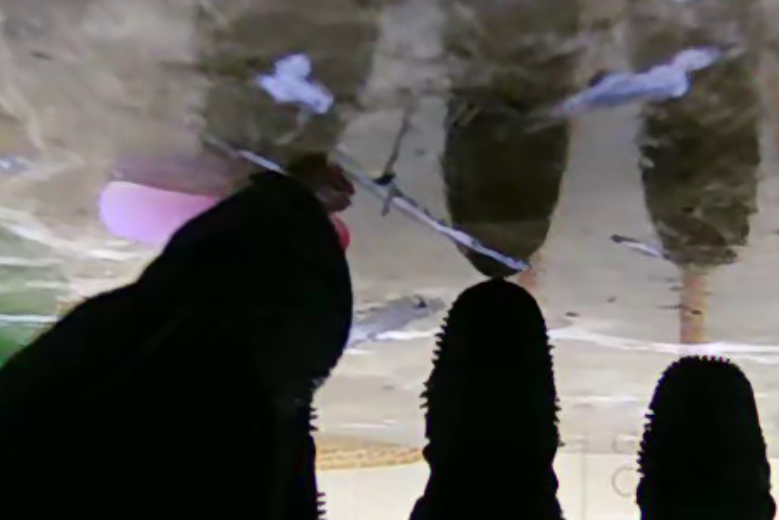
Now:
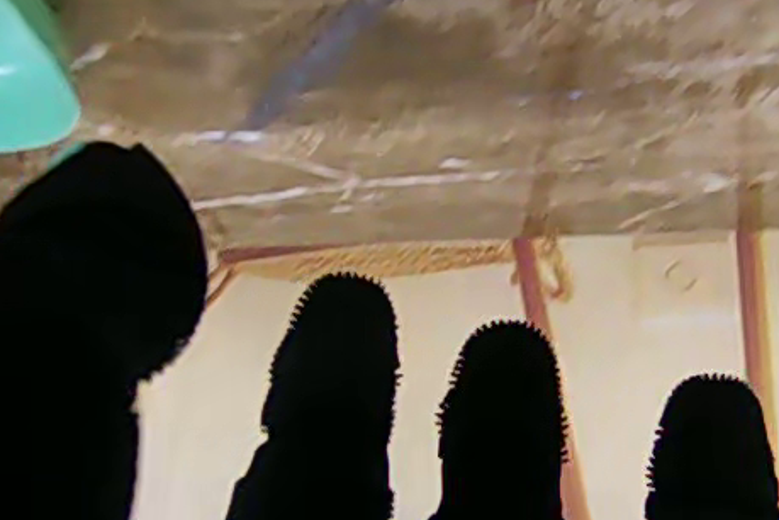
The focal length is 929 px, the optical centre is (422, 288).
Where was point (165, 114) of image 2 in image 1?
hidden
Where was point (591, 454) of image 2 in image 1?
out of view
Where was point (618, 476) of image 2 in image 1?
out of view
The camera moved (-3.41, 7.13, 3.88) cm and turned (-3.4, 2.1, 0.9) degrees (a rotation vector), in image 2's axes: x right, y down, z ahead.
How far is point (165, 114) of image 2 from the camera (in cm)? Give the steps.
Same point in image 1: hidden, so can't triangulate
Depth by eye: about 28.2 cm
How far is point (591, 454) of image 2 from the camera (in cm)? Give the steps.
Same point in image 1: out of view, so can't triangulate
Depth by eye: about 34.5 cm
